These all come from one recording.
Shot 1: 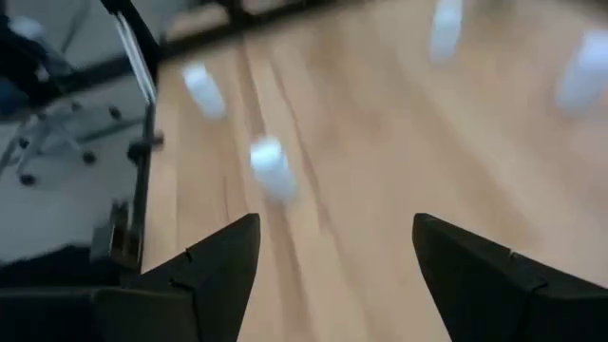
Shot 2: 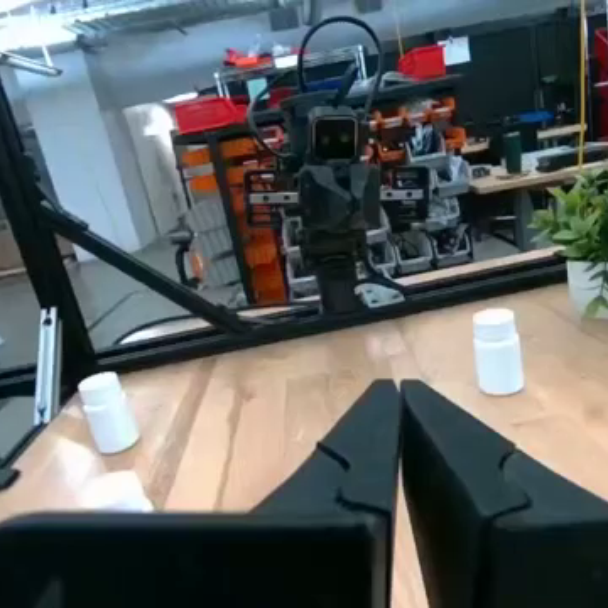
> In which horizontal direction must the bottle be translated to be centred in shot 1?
Right.
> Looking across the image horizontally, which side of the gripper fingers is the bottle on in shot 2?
Right.
